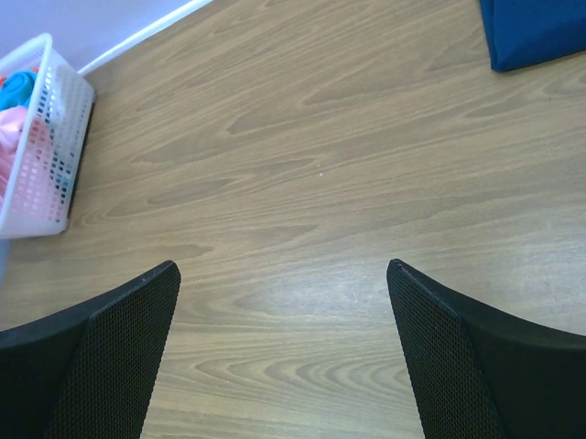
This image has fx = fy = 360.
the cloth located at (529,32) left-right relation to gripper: right
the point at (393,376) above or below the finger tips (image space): below
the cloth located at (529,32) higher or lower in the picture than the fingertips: higher
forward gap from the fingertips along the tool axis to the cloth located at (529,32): 20cm
